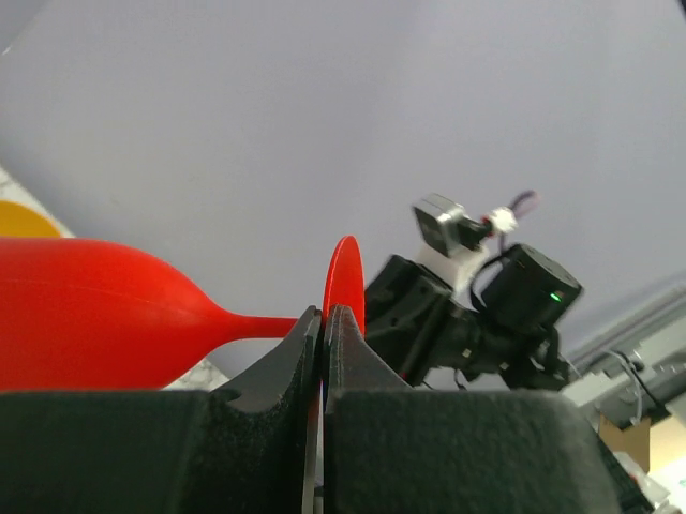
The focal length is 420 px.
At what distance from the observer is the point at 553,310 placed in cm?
36.4

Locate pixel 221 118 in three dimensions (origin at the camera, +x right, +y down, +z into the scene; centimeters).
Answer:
(-20.2, -23.2, 67.3)

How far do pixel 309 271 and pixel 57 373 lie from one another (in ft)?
2.002

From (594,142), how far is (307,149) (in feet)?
1.529

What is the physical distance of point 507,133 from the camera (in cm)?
67.1

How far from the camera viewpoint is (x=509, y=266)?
366mm

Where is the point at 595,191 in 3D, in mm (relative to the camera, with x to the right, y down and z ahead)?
(418, -120, 701)

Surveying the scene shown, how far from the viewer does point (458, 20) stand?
0.617 m

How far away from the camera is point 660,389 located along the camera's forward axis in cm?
258.1

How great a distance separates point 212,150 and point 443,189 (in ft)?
1.273

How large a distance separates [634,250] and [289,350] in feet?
2.704

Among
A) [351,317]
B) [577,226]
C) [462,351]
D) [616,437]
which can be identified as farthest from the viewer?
[616,437]

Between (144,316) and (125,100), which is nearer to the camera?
(144,316)

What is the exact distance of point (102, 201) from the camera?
0.721 m

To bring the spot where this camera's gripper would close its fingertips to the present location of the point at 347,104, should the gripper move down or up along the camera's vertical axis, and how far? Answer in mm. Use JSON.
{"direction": "up", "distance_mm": 268}

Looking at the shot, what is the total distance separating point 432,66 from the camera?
2.097 feet

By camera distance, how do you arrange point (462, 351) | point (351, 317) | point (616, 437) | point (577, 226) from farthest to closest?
1. point (616, 437)
2. point (577, 226)
3. point (462, 351)
4. point (351, 317)

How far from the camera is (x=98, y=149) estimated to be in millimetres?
692

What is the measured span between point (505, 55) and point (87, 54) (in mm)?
643

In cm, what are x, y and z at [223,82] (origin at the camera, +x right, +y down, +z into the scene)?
(-19.4, -28.2, 65.5)

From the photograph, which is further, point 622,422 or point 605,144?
point 622,422

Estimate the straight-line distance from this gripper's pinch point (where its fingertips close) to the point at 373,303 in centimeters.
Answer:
21.7

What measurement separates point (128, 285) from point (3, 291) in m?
0.041

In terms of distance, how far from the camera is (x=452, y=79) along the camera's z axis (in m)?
0.645

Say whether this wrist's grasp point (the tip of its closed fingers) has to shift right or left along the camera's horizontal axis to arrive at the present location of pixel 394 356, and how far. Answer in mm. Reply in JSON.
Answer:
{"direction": "right", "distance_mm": 46}

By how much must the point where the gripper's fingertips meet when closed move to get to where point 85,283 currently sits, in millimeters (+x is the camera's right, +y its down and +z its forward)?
(-93, -11, 11)

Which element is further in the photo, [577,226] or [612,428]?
[612,428]
